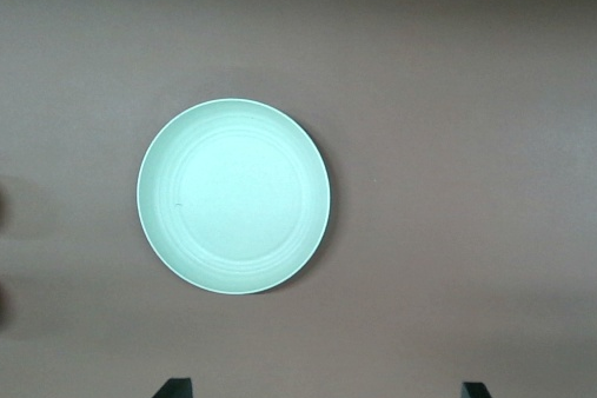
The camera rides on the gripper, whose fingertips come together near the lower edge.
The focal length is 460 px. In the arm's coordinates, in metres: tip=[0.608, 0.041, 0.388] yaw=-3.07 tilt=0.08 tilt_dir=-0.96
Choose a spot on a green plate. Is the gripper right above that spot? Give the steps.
Green plate: pixel (233, 181)
Spot straight below the gripper: (362, 259)
Error right in the picture: about -0.154 m
Error up in the picture: about 0.094 m
Picture right, in the arm's axes = (cos(yaw), sin(yaw)) = (cos(-3.07), sin(-3.07)) = (-0.997, -0.072)
Picture up, in the arm's axes = (-sin(yaw), cos(yaw)) = (0.072, -0.997)
Move = error right * picture right + error up * picture up = -0.154 * (-0.997, -0.072) + 0.094 * (0.072, -0.997) = (0.160, -0.083) m
Target = tip + move = (0.608, 0.041) + (0.160, -0.083) = (0.768, -0.042) m
Distance to move = sqrt(0.160^2 + (-0.083)^2) = 0.180 m
Lined up (within 0.02 m)? 0.180 >= 0.02, so no
